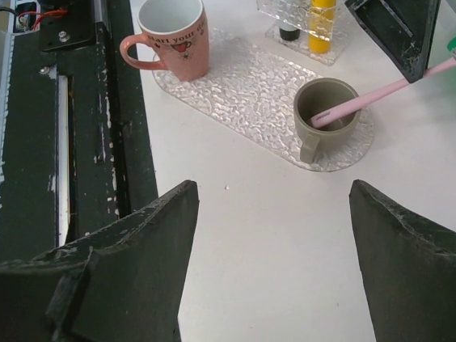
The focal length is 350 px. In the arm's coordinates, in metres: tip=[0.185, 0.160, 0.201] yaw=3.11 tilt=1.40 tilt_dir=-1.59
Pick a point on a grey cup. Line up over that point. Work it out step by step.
Grey cup: pixel (312, 138)
Where the gripper would land: (286, 269)
Error right in the image ≈ 0.028 m
Error up in the image ≈ 0.110 m
Image right, in the arm's axes = (cos(yaw), sin(yaw)) = (cos(3.11), sin(3.11)) = (-1.000, 0.032)
Image up, in the arm's axes = (-sin(yaw), cos(yaw)) = (-0.032, -1.000)
Move = error right * image right + error up * image up = 0.028 * (-1.000, 0.032) + 0.110 * (-0.032, -1.000) = (-0.032, -0.109) m
Goal = tip + move = (0.185, 0.160) + (-0.032, -0.109) = (0.153, 0.051) m
Distance to move = sqrt((-0.032)^2 + (-0.109)^2) = 0.114 m
Already lined up (within 0.02 m)? 0.114 >= 0.02, so no
